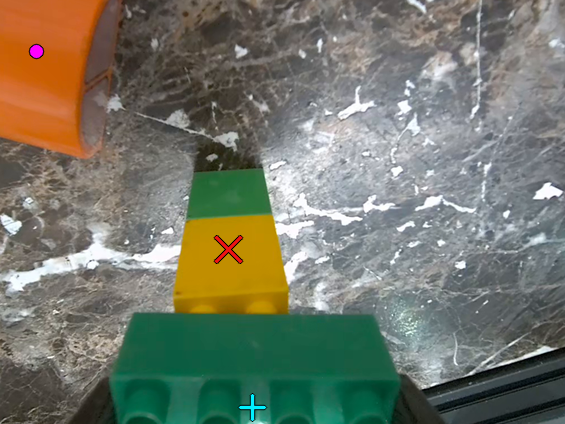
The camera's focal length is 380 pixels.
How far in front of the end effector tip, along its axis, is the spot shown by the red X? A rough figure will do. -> 4 cm
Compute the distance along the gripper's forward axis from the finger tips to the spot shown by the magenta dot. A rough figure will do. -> 5 cm
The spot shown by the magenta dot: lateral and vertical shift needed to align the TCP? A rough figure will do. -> 6 cm left / 7 cm up
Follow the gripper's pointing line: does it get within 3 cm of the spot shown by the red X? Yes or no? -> Yes
